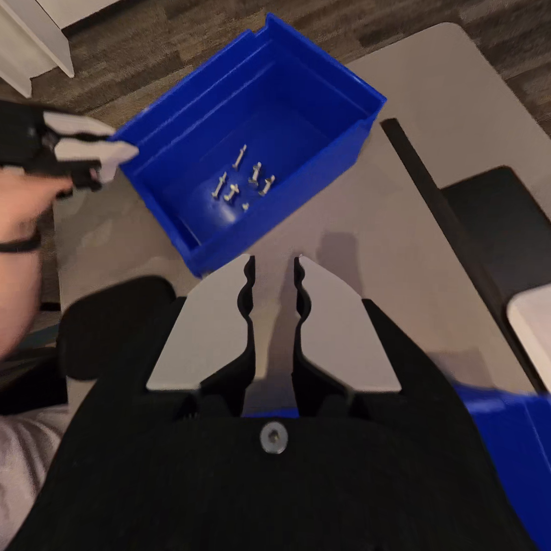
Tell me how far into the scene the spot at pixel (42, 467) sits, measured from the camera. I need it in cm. 33.4 cm
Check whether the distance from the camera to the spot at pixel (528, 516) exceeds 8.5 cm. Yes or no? yes
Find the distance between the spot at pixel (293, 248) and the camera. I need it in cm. 33.6 cm
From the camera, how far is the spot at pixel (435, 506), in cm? 4.0 cm
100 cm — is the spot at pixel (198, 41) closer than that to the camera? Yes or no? no
